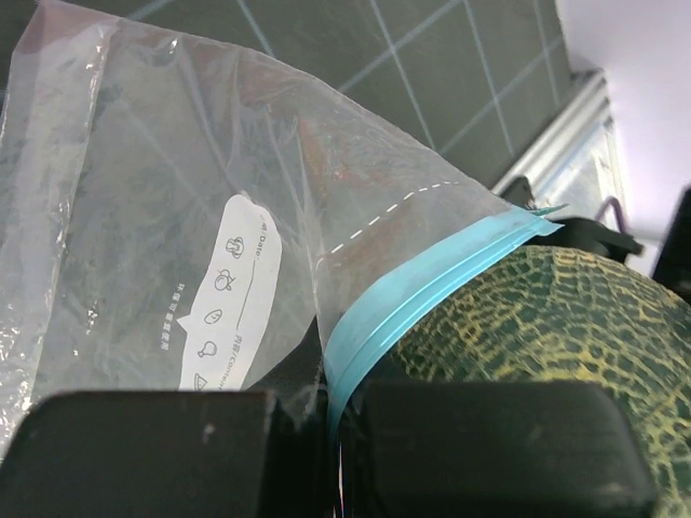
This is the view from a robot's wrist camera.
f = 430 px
what depth is point (603,81) at
A: 105 centimetres
B: 198 centimetres
C: 30 centimetres
D: 56 centimetres
D
quick q: point (303,44) farther from cam than point (390,91)?
A: Yes
B: No
B
camera to point (235,425) distance pls
A: 3 centimetres
B: 2 centimetres
C: 1 centimetre
A
What's the camera depth reading for point (295,65)?
A: 57 centimetres
B: 31 centimetres
B
Tell me how far into the scene point (75,474) sits, measured from the camera. Roughly is fine.
3 centimetres
